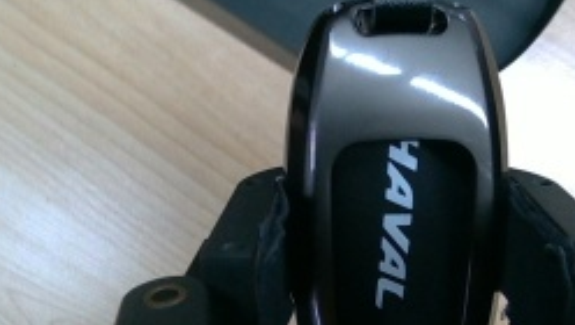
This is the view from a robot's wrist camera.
| estimated 3D distance, point (562, 230) to point (406, 212) (centimetres) | 2.6 |
| how much farther point (12, 249) is than point (406, 212) (centimetres) | 20.1 |
| point (96, 251) camera depth (centimetres) | 28.2 |
